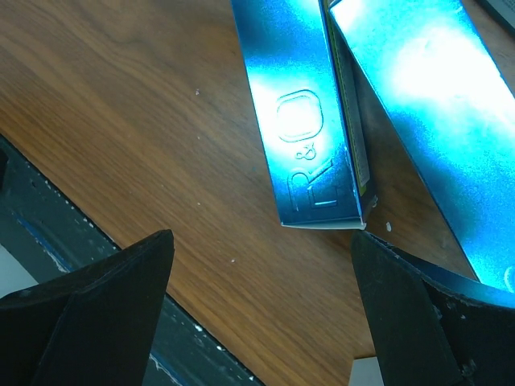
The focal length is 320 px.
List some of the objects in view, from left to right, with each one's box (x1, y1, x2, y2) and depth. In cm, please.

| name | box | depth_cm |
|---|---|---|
| shiny blue box | [232, 0, 377, 229] | 13.7 |
| shiny blue box | [331, 0, 515, 292] | 11.9 |

